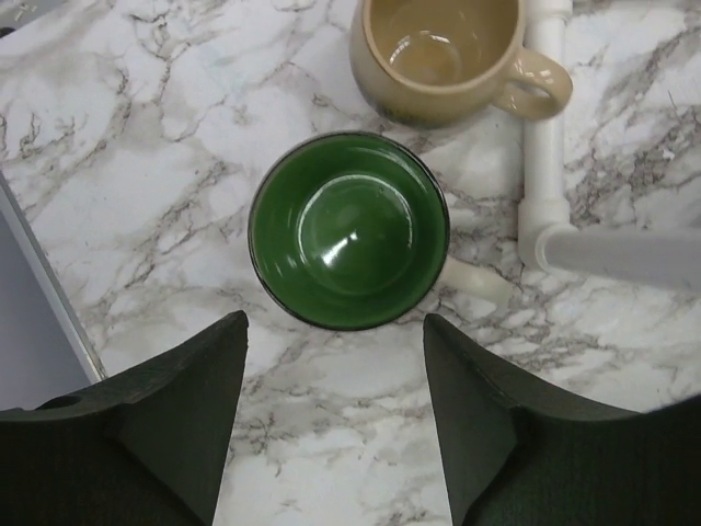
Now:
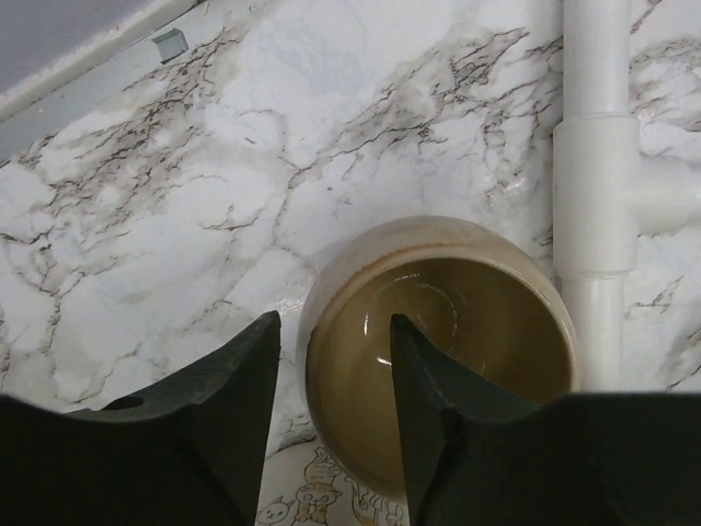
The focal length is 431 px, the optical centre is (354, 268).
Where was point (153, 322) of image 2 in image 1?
[237, 79]
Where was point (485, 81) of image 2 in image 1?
out of view
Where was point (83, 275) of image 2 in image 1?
[189, 45]
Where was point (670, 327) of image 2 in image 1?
[602, 80]
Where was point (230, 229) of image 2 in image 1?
[295, 11]
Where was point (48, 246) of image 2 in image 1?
[165, 24]
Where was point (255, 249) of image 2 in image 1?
[313, 25]
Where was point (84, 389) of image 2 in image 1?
[183, 131]
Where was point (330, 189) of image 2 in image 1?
out of view
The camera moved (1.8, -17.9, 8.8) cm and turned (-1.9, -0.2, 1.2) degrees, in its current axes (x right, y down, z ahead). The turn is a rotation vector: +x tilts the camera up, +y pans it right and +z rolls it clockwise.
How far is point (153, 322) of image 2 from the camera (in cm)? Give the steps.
Same point in image 1: (237, 79)
Lens distortion: small
With the camera's turn undone = (237, 79) rotated by (1.9, 0.2, -1.2) degrees = (233, 64)
Shift in y = 64 − 322 = -258 px
Pixels from centre = 64 − 268 = -204 px
Depth = (focal length × move down − pixels from centre × move ahead) / shift = (431 × (-17.9) − (-204) × 8.8) / (-258) = (-7714.9 − (-1795.2)) / (-258) = -5919.7 / (-258) = 22.9 cm
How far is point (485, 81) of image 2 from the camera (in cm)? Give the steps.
Same point in image 1: out of view, so can't triangulate
Depth ≈ 20.7 cm
